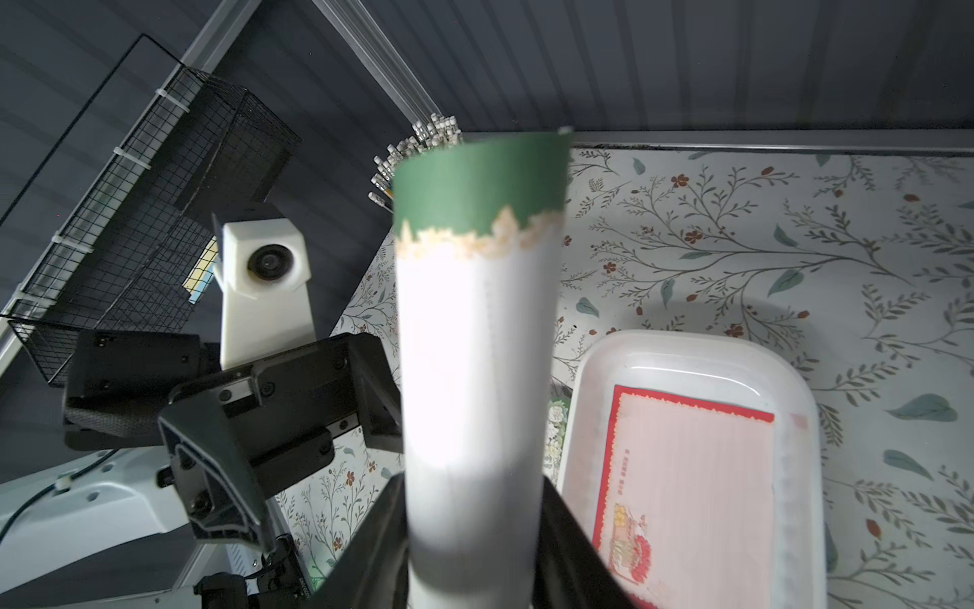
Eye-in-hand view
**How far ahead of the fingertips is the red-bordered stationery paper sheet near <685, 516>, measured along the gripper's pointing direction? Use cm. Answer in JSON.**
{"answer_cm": 12.0}

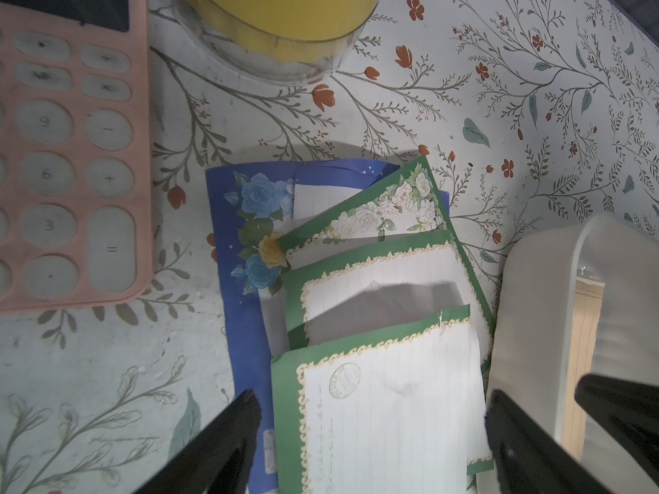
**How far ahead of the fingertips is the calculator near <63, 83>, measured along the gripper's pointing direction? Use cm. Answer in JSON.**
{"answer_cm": 6.7}

